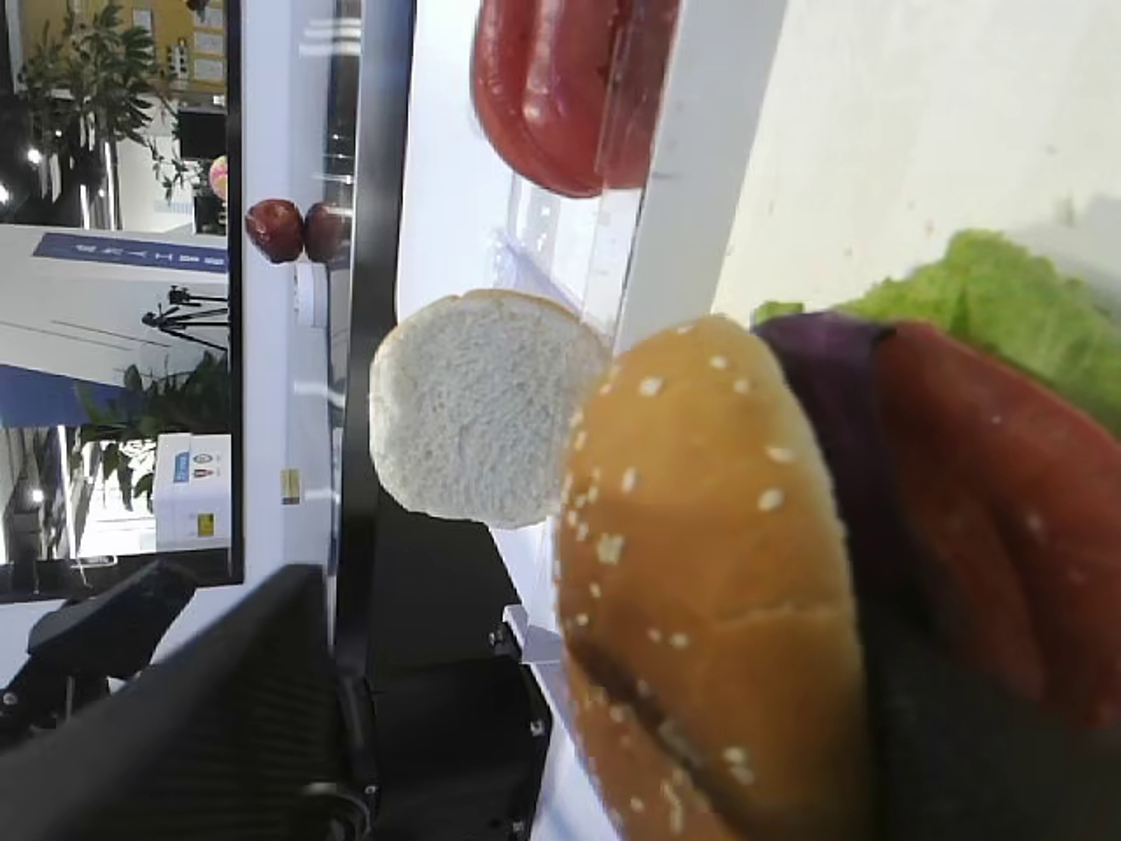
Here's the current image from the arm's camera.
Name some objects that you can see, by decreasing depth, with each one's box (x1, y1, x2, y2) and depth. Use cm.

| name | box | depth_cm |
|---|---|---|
| green potted plant | [18, 2, 166, 180] | 478.4 |
| white cardboard box | [152, 433, 231, 552] | 185.5 |
| red apple | [245, 200, 303, 263] | 113.5 |
| white bread bun half | [370, 291, 610, 527] | 28.1 |
| red sausage | [471, 0, 601, 198] | 24.4 |
| green lettuce leaf | [837, 231, 1121, 438] | 12.7 |
| red sausage | [876, 322, 1121, 727] | 11.2 |

